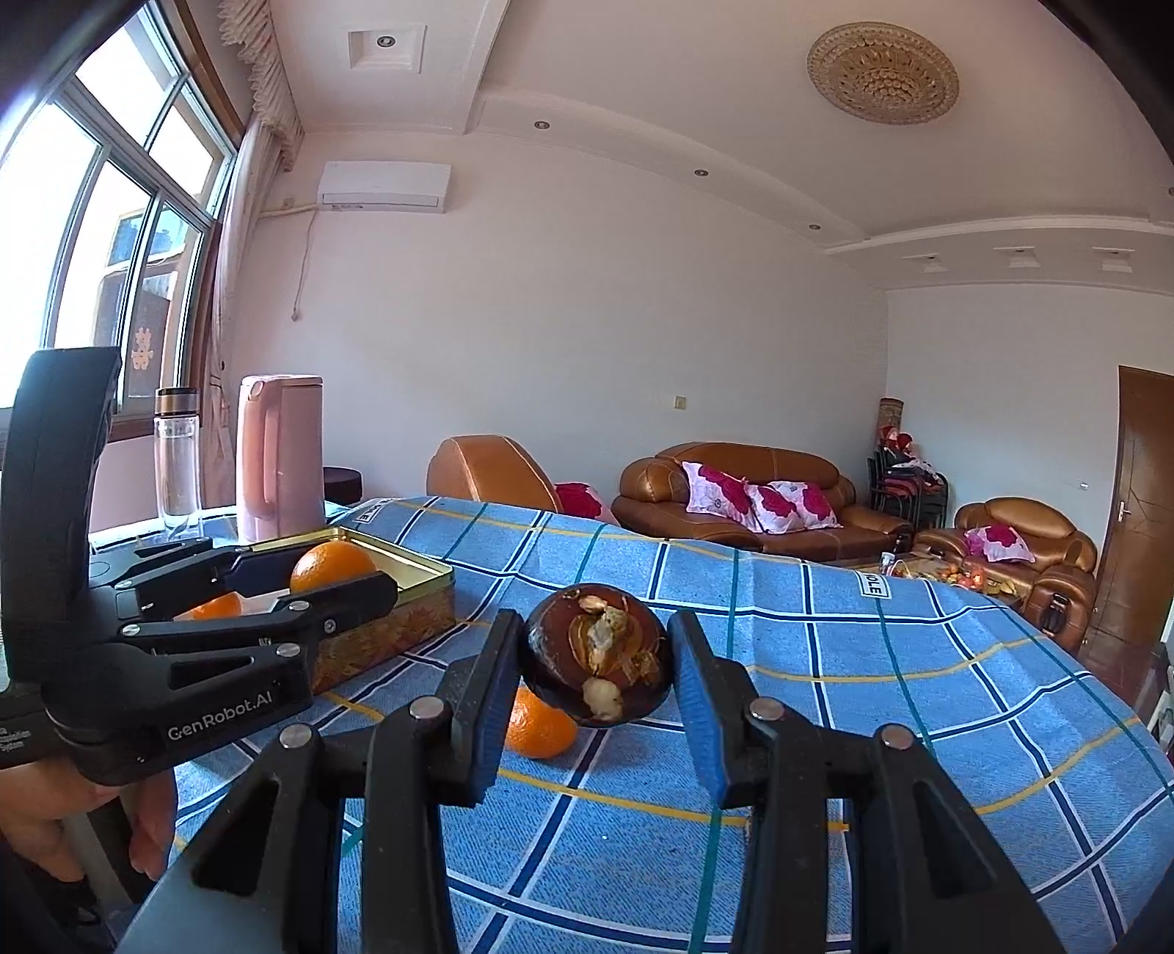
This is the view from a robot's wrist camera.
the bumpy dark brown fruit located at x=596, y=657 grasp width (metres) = 0.037
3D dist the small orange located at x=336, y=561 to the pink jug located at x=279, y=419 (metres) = 0.421
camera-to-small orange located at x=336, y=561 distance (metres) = 0.157
